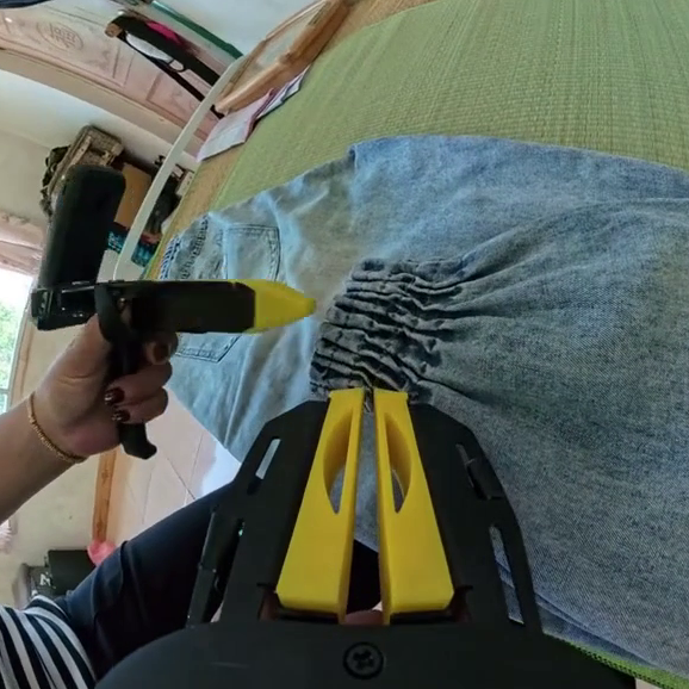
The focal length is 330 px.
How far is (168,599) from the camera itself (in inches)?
8.45

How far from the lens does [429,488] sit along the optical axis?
0.075 metres

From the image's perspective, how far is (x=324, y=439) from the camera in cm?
9.3

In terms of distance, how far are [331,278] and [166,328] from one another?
0.448 ft

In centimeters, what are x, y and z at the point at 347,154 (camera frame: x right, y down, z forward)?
(0.1, -19.2, 31.4)

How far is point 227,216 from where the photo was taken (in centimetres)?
41.8

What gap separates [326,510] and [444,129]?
12.66 inches

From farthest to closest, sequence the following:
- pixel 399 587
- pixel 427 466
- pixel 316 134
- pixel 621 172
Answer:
pixel 316 134 → pixel 621 172 → pixel 427 466 → pixel 399 587

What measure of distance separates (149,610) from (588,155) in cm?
47.3

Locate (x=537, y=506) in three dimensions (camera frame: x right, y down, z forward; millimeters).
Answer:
(82, 66, 115)

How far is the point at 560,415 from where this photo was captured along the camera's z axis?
0.124m

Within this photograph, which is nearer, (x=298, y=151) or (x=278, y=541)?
(x=278, y=541)

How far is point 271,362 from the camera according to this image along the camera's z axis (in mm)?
274

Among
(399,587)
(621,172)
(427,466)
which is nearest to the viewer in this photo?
(399,587)

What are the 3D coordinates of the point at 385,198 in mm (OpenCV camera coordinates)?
(32, -121, 265)

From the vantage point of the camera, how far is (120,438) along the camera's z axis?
0.186 meters

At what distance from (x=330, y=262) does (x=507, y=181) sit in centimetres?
14.6

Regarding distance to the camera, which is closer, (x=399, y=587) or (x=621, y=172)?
(x=399, y=587)

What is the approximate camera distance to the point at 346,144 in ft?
1.184

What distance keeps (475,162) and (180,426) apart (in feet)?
6.077

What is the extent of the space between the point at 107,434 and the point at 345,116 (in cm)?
43.4

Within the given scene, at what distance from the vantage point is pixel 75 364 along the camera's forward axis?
15.5cm

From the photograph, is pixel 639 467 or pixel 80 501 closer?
pixel 639 467
